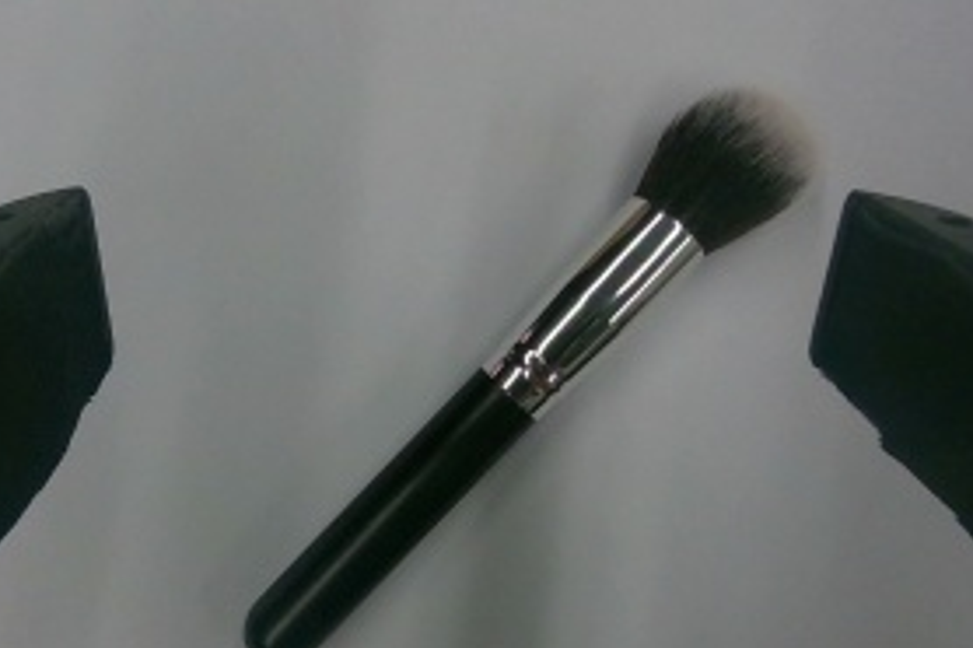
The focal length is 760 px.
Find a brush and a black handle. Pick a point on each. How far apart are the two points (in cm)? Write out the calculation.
Brush: at (733, 152), depth ≈ 15.9 cm
Black handle: at (414, 492), depth ≈ 16.2 cm
Difference across the image ≈ 9.8 cm
Depth difference = 16.2 - 15.9 = 0.3 cm
Straight-line distance = sqrt(difference across the image^2 + depth difference^2) = sqrt(9.8^2 + 0.3^2) = 9.8 cm
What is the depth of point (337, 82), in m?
0.195
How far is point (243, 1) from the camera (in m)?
0.201
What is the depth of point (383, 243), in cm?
18.7
